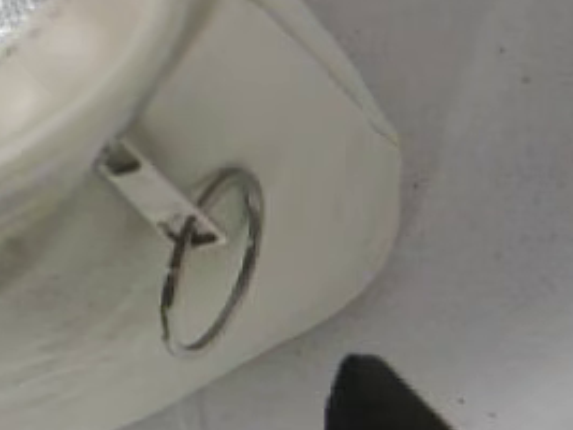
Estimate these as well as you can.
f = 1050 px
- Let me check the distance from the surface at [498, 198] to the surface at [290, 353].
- 5cm
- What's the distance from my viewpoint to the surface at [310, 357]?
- 23cm
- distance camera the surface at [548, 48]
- 23cm
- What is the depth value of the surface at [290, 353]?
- 23cm
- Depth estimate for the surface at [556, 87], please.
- 23cm
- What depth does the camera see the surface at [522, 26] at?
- 23cm
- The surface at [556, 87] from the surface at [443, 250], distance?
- 4cm
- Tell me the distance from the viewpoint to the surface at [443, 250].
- 23cm
